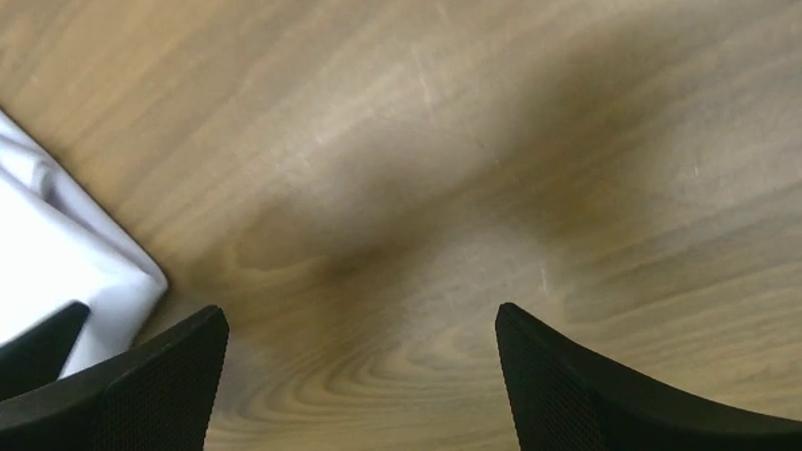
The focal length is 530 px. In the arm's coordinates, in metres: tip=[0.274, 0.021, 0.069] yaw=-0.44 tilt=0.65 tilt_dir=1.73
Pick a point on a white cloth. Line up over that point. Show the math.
White cloth: at (35, 248)
Spot straight below the gripper: (417, 259)
Gap right in the image ~ -0.188 m
Gap up in the image ~ -0.014 m (measured in the arm's xy plane; from this camera angle, the point appears above the landing spot)
Image right, in the arm's axes = (cos(yaw), sin(yaw)) = (cos(-0.44), sin(-0.44)) = (0.905, -0.426)
Image up, in the arm's axes = (-sin(yaw), cos(yaw)) = (0.426, 0.905)
Move = gap right * image right + gap up * image up = -0.188 * (0.905, -0.426) + (-0.014) * (0.426, 0.905) = (-0.176, 0.067) m
New position = tip + move = (0.274, 0.021) + (-0.176, 0.067) = (0.098, 0.088) m
Distance to move = sqrt((-0.176)**2 + 0.067**2) = 0.188 m
Lined up to begin with (within 0.02 m)? 0.188 >= 0.02, so no
